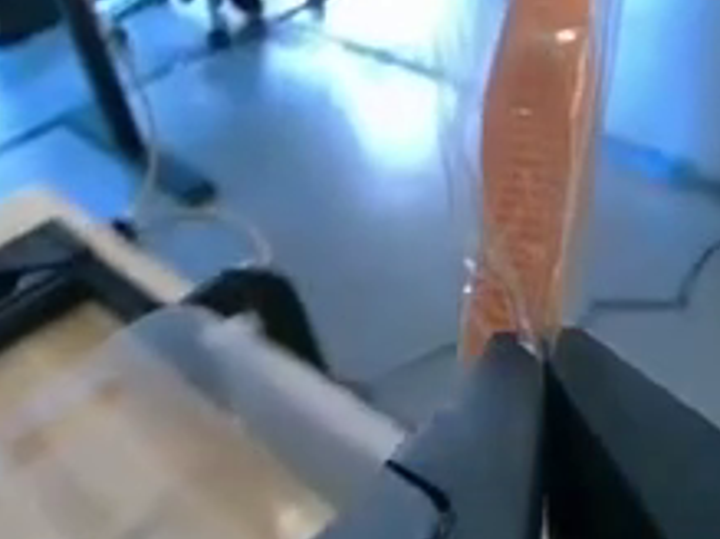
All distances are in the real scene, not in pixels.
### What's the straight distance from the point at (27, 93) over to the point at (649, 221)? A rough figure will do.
2.1m

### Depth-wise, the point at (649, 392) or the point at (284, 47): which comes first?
the point at (649, 392)

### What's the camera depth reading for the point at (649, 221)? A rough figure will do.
2.1m

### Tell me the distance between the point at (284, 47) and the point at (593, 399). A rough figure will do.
3.2m

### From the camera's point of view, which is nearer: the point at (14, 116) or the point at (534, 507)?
the point at (534, 507)

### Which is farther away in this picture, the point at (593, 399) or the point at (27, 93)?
the point at (27, 93)

